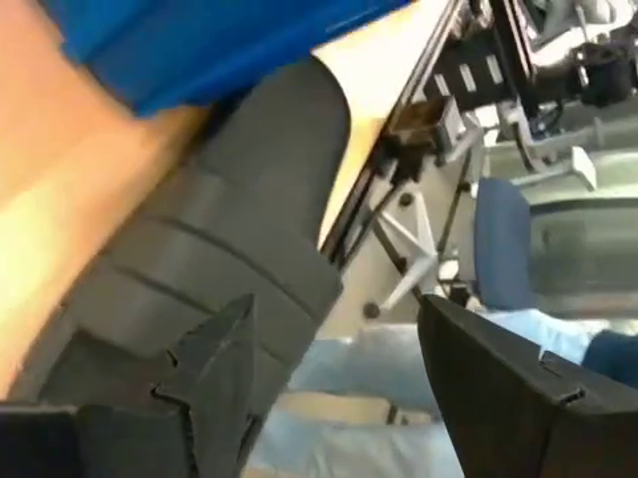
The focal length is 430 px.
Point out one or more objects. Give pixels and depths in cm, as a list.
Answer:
- slide (226, 227): 16.9 cm

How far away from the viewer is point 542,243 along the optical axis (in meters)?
1.719

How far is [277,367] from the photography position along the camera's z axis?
18.0cm

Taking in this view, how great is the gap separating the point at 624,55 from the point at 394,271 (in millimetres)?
1375

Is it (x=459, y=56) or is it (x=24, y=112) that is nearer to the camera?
(x=24, y=112)

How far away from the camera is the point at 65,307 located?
15.3 cm

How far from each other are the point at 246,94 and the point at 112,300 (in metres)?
0.119

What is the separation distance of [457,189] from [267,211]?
2477 mm

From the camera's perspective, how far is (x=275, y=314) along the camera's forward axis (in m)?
0.179

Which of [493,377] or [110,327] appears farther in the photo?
[110,327]

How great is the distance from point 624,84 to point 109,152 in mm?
756

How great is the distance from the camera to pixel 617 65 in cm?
64.6

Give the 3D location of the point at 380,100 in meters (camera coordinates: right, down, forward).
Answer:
(0.052, -0.117, 0.364)

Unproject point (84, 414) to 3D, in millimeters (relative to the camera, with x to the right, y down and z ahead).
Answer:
(-19, 14, 34)

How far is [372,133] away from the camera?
348 mm

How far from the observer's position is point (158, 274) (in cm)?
15.1

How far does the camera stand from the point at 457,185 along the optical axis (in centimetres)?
252.8

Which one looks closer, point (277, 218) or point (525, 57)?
point (277, 218)
